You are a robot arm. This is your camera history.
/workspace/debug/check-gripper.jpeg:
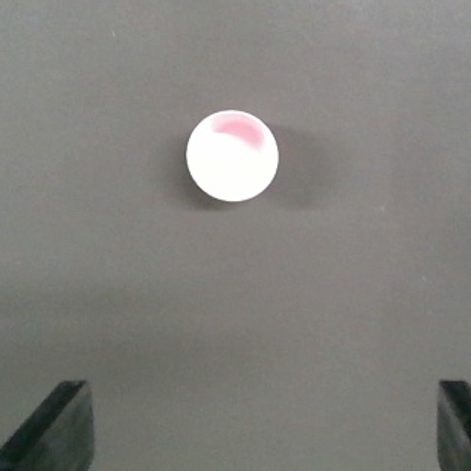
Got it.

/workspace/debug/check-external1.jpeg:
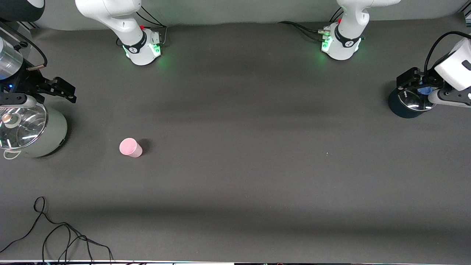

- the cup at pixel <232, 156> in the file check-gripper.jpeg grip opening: 7.8cm
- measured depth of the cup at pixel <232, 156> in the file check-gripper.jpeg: 51.6cm
